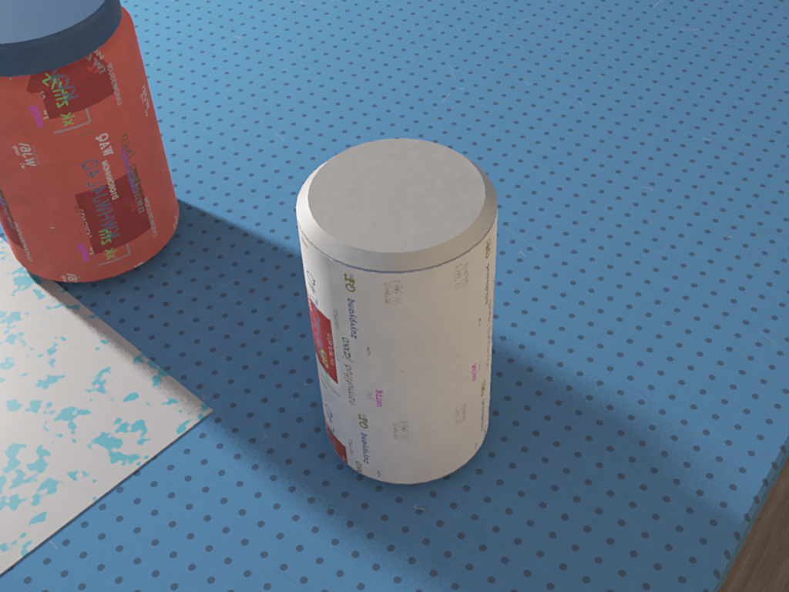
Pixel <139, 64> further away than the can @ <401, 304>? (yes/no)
Yes
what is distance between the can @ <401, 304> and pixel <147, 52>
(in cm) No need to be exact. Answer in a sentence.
As the crow flies, the can @ <401, 304> to pixel <147, 52> is 37 centimetres.
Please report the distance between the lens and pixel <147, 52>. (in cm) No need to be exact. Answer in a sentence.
As far as I can tell, pixel <147, 52> is 63 centimetres from the camera.
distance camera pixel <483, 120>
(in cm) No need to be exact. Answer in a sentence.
Relative to the camera, pixel <483, 120> sits at a depth of 57 centimetres.
